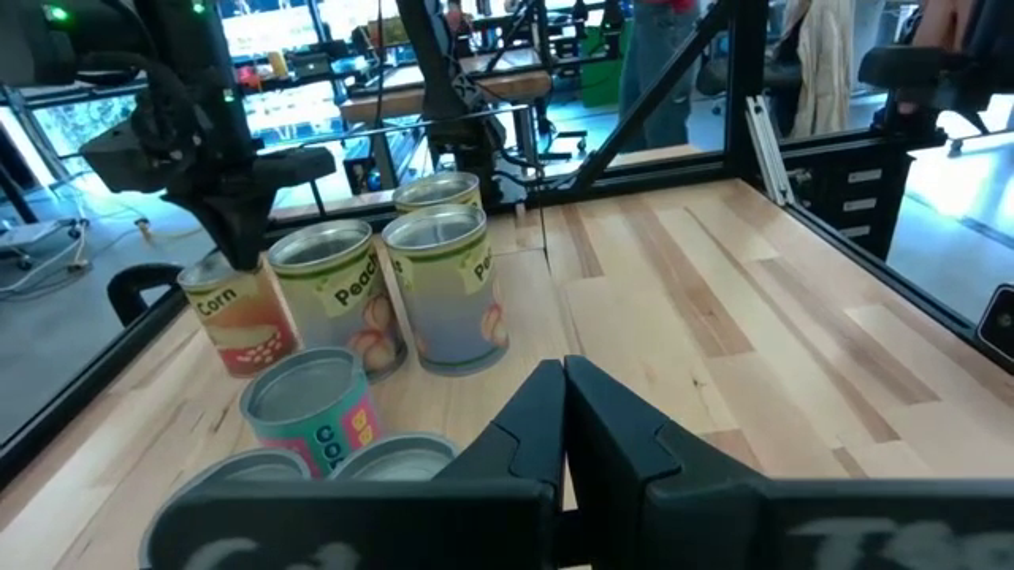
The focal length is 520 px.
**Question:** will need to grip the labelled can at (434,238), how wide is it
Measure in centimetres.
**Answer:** 6.1 centimetres

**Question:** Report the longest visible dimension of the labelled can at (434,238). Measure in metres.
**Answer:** 0.116 metres

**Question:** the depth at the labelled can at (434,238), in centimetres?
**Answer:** 32.7 centimetres

